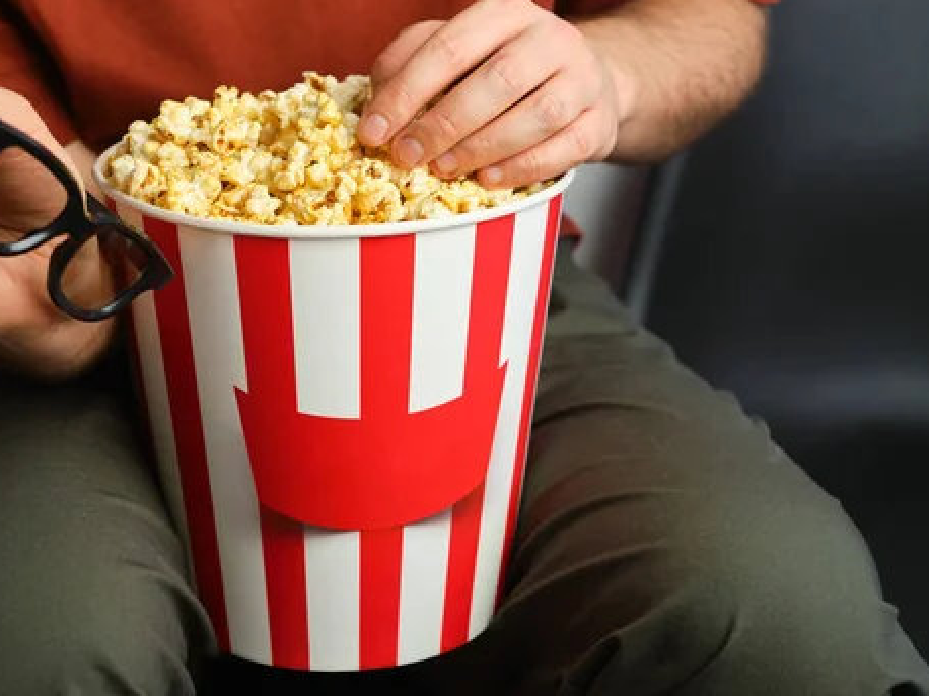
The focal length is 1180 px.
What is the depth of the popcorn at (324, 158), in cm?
66.0
